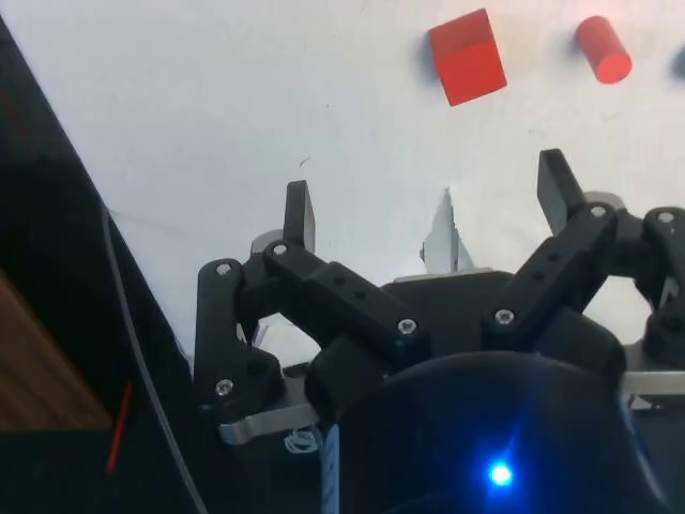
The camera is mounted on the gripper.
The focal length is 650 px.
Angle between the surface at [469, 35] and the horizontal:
89 deg
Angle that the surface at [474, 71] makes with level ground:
2 deg
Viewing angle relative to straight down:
48 deg
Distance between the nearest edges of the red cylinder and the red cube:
6.4 centimeters
